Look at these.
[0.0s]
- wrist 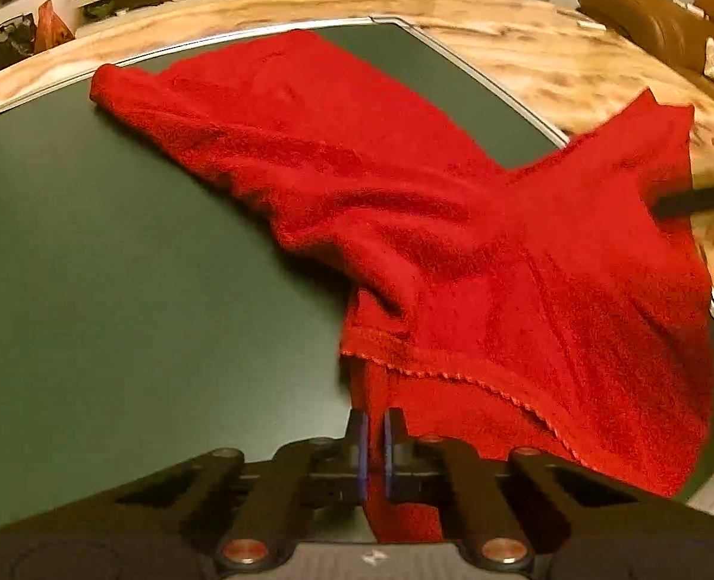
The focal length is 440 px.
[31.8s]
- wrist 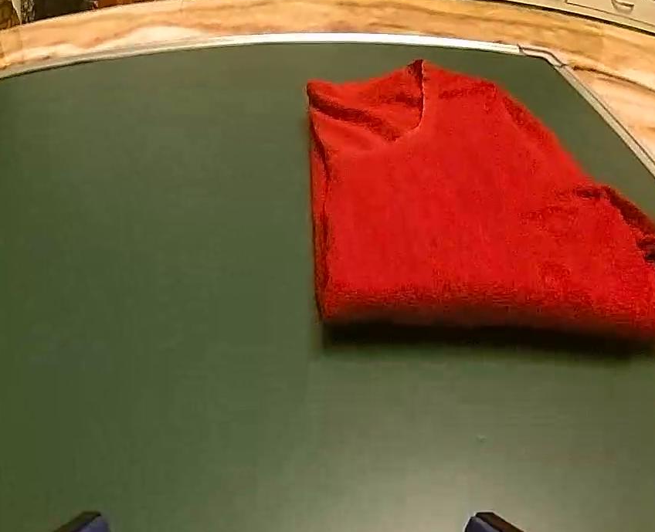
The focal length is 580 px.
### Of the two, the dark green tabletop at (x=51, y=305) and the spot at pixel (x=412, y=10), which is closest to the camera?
The dark green tabletop at (x=51, y=305)

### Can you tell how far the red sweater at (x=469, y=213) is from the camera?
0.296 metres

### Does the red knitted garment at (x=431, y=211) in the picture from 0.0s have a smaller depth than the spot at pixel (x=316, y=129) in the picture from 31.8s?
Yes

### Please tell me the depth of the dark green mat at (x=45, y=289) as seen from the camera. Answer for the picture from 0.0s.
0.207 metres

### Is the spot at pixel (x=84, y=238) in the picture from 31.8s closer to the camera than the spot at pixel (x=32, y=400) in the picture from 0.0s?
No

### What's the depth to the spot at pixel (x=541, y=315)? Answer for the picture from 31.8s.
0.250 metres

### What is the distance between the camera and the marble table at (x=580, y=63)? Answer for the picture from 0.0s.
0.506 metres

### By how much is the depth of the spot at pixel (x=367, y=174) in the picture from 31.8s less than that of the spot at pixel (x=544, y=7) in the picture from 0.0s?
0.405 metres

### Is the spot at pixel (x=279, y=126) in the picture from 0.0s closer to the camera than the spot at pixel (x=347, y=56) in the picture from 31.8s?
Yes

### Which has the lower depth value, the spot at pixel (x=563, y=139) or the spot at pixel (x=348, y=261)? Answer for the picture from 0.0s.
The spot at pixel (x=348, y=261)

